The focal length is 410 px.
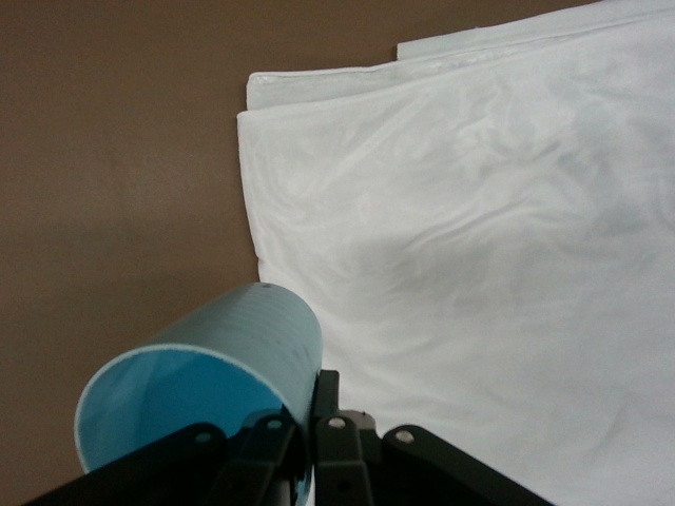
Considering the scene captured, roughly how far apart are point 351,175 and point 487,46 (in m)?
0.140

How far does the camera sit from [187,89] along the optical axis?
0.320 metres

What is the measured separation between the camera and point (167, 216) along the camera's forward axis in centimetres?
34.0

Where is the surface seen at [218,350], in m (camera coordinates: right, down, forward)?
(-0.035, 0.027, 0.118)

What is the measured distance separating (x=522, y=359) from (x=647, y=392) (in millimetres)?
113

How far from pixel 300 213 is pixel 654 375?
334 mm

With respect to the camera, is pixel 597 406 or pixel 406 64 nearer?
pixel 406 64

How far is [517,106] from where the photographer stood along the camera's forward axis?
312 mm

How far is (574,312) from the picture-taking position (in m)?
0.341

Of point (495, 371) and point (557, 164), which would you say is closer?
point (557, 164)

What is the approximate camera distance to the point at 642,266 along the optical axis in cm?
33.2

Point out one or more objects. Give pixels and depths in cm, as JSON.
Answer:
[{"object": "blue cup", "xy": [211, 394], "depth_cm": 18.9}]

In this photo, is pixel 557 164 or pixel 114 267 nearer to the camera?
pixel 557 164

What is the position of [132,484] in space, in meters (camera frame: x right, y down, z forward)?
(-0.043, 0.047, 0.084)

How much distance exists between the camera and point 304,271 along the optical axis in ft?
1.113

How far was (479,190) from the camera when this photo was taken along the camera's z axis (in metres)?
0.324

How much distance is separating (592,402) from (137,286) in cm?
40.9

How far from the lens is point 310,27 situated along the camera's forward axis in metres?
0.311
